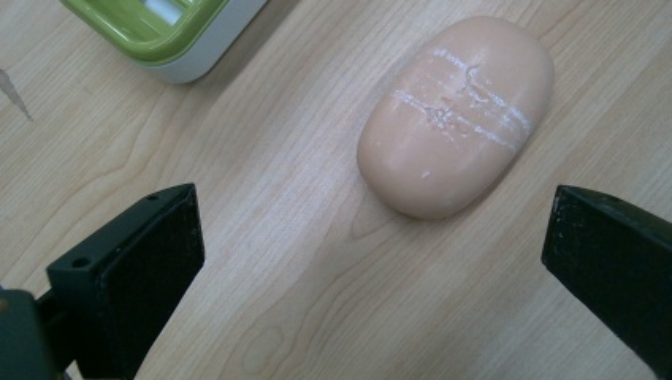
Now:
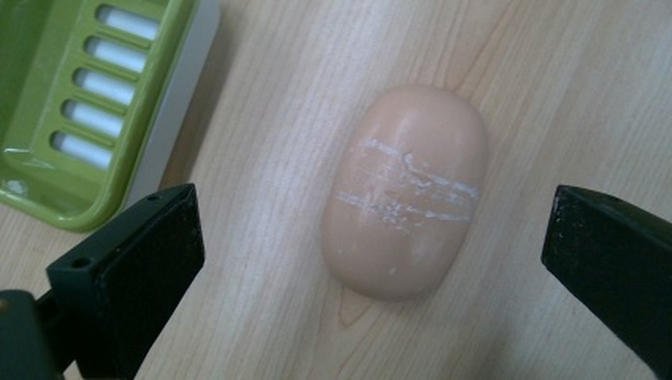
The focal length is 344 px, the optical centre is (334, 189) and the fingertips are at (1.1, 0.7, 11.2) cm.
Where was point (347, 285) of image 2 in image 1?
[372, 186]
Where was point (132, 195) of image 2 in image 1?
[195, 47]
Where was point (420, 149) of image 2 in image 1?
[487, 66]
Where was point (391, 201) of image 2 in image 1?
[444, 107]
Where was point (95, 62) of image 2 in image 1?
out of view
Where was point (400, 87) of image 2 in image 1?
[482, 16]
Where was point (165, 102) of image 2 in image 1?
out of view
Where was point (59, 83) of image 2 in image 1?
out of view
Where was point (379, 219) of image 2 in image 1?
[427, 120]
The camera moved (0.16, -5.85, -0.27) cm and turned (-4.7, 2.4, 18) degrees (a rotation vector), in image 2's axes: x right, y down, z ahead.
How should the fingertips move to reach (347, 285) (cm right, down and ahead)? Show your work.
Match in image 1: (372, 186)
Lens distortion: small
Without the rotation = (372, 186) rotated by (4.7, -2.4, -18) degrees = (351, 149)
Disparity in y = 149 - 285 = -136 px
Pixels from centre = 149 - 189 = -40 px
Depth = (focal length · move down - pixels from centre · move ahead) / disparity = (344 · (-5.85) - (-40) · (-0.27)) / (-136) = (-2012.4 - 10.8) / (-136) = -2023.2 / (-136) = 14.9 cm
Right of the camera = (x - centre x) · depth / focal length = (347 - 334) · 14.9 / 344 = 0.6 cm
Down from the camera = (y - centre y) · depth / focal length = (285 - 189) · 14.9 / 344 = 4.2 cm
Offset = (right, down, depth) - fingertips = (0.6, 4.2, 14.9) - (1.1, 0.7, 11.2) = (-0.5, 3.5, 3.7) cm
Would the fingertips close on that exact spot? no
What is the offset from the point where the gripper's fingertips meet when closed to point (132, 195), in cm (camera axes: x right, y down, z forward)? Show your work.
Match in image 1: (195, 47)
Lens distortion: small
Without the rotation = (195, 47) rotated by (4.7, -2.4, -18) degrees = (129, 66)
Disparity in y = 66 - 195 = -129 px
Pixels from centre = 66 - 189 = -123 px
Depth = (focal length · move down - pixels from centre · move ahead) / disparity = (344 · (-5.85) - (-123) · (-0.27)) / (-129) = (-2012.4 - 33.21) / (-129) = -2045.61 / (-129) = 15.9 cm
Right of the camera = (x - centre x) · depth / focal length = (132 - 334) · 15.9 / 344 = -9.3 cm
Down from the camera = (y - centre y) · depth / focal length = (195 - 189) · 15.9 / 344 = 0.3 cm
Offset = (right, down, depth) - fingertips = (-9.3, 0.3, 15.9) - (1.1, 0.7, 11.2) = (-10.4, -0.4, 4.7) cm
Would the fingertips close on that exact spot? no
